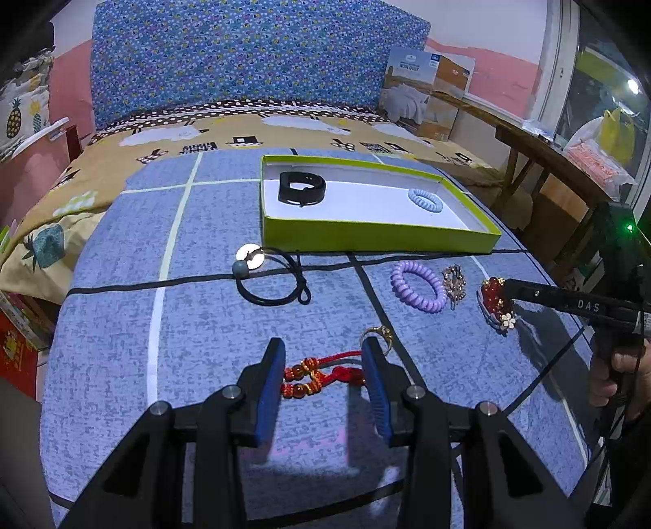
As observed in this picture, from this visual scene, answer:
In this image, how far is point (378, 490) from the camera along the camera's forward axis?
3.63 inches

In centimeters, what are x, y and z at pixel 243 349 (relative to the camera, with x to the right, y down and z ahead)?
(-4.7, 4.2, 14.1)

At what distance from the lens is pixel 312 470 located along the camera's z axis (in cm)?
9.9

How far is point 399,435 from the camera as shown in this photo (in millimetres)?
62

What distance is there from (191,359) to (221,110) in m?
1.201

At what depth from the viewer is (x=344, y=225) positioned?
0.636 ft

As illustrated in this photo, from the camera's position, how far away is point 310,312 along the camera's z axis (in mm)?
169

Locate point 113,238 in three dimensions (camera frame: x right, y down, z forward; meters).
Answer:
(-0.205, -0.040, 0.181)

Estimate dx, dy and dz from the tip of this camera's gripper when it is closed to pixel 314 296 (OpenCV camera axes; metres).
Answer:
(-0.005, -0.023, 0.049)

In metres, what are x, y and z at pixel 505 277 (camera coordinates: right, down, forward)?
(0.222, -0.003, 0.245)

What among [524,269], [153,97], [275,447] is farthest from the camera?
[153,97]

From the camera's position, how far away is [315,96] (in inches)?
45.45

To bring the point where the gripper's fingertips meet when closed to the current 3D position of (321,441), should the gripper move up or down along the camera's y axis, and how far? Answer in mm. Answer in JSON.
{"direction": "down", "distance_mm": 50}

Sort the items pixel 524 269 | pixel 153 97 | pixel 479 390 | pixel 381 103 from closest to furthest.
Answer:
pixel 479 390 → pixel 524 269 → pixel 153 97 → pixel 381 103

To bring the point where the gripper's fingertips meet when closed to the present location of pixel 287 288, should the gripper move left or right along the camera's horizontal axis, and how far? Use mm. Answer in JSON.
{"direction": "left", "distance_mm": 25}

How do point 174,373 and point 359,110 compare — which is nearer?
point 174,373

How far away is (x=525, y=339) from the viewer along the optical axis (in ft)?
0.592

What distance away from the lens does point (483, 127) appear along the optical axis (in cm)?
100.8

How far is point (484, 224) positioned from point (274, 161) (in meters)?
0.286

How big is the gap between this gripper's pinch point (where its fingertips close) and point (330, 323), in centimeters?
3.6

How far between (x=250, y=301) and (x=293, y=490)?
0.121 m

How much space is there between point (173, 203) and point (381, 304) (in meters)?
0.240

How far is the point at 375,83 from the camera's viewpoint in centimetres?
117.6

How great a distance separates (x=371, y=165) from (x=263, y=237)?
8.29 inches

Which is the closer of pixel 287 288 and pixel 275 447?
pixel 275 447

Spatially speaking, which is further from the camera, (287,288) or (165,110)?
(165,110)

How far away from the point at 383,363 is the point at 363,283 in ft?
0.344
